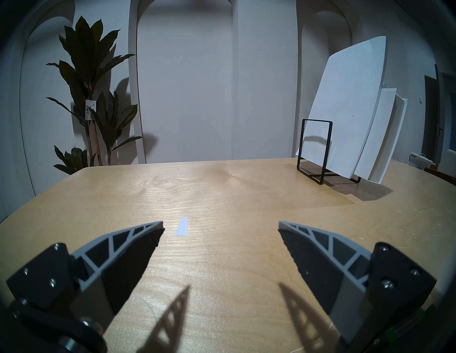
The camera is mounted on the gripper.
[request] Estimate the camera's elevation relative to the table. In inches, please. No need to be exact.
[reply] 6
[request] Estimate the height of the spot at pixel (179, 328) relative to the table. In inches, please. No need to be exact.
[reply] 0
